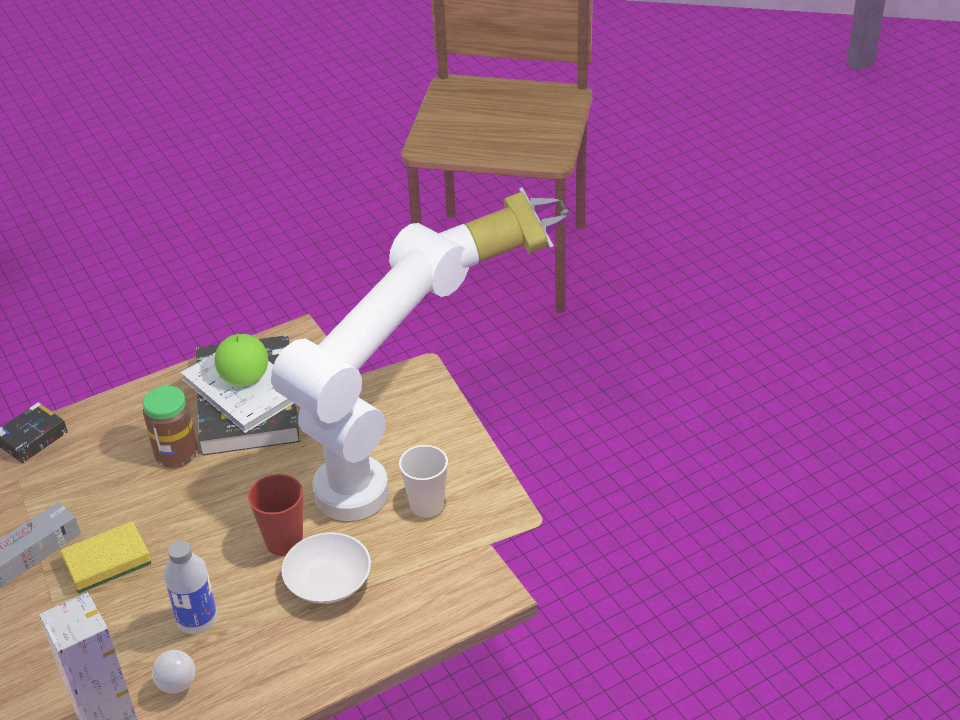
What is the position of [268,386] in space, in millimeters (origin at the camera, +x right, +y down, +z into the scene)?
(-337, 42, 2315)

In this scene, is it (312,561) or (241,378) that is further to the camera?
(241,378)

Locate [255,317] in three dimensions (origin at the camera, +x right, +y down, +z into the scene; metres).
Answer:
(-0.606, -0.115, 3.922)

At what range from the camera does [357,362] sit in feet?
6.689

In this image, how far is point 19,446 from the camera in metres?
2.263

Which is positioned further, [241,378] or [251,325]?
[251,325]

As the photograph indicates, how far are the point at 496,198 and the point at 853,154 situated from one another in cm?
109.8

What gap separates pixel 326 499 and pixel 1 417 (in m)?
1.804

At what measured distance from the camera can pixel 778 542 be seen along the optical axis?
3.269m

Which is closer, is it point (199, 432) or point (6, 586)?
point (6, 586)

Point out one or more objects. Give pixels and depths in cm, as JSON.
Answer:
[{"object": "jar", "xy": [169, 426], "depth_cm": 219.2}, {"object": "cup", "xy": [278, 511], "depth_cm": 213.1}]

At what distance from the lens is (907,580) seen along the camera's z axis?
10.418 ft

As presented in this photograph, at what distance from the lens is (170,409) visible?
7.154ft

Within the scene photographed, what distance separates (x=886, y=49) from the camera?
4857 millimetres

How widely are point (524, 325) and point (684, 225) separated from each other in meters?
0.631

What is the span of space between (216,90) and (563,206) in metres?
2.777

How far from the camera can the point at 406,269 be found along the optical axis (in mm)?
2181

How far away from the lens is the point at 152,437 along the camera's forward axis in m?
2.216
